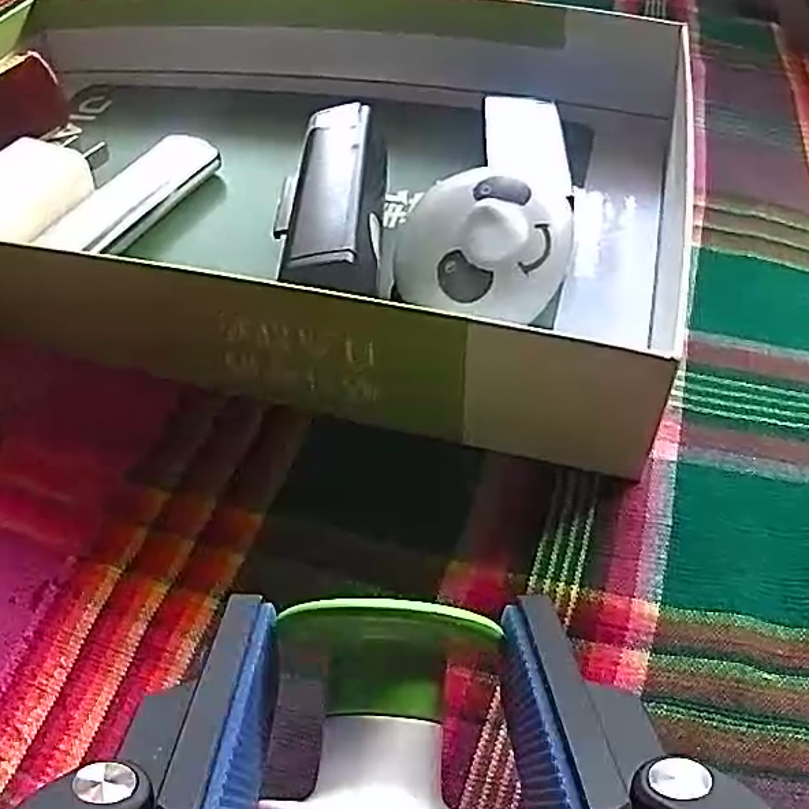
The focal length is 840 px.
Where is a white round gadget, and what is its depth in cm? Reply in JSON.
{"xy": [488, 242], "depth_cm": 17.8}
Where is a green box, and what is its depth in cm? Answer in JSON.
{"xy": [578, 390], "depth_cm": 14.7}
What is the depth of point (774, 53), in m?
0.304
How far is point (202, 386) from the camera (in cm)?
18.1
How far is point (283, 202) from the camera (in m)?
0.224
